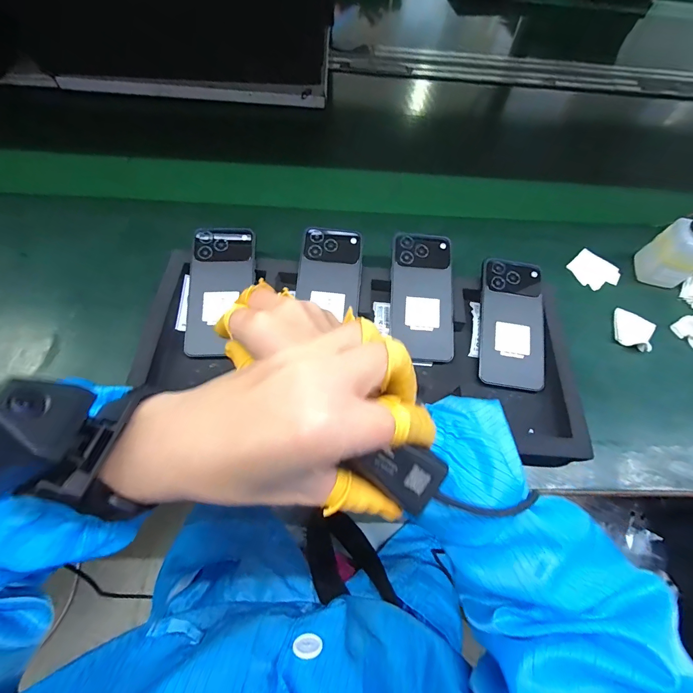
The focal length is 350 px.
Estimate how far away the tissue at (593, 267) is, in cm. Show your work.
Edges: (572, 259), (616, 285)
Actual size parallel to the image plane ≈ 7.5 cm
Apparent size = √((616 − 572)² + (285 − 259)²) = 51 px
Depth = focal length × actual size ÷ apparent size = 350 × 7.5 ÷ 51 = 51.5 cm
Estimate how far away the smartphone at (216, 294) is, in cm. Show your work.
Edges: (225, 228), (216, 357)
Actual size parallel to the image plane ≈ 15.5 cm
Apparent size = √((225 − 216)² + (357 − 228)²) = 129 px
Depth = focal length × actual size ÷ apparent size = 350 × 15.5 ÷ 129 = 42.1 cm
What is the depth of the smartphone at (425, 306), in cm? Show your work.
Edges: (420, 234), (420, 362)
Actual size parallel to the image plane ≈ 15.8 cm
Apparent size = 362 − 234 = 128 px
Depth = focal length × actual size ÷ apparent size = 350 × 15.8 ÷ 128 = 43.2 cm
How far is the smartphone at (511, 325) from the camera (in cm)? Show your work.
Edges: (514, 261), (510, 388)
Actual size parallel to the image plane ≈ 15.4 cm
Apparent size = √((514 − 510)² + (388 − 261)²) = 127 px
Depth = focal length × actual size ÷ apparent size = 350 × 15.4 ÷ 127 = 42.4 cm
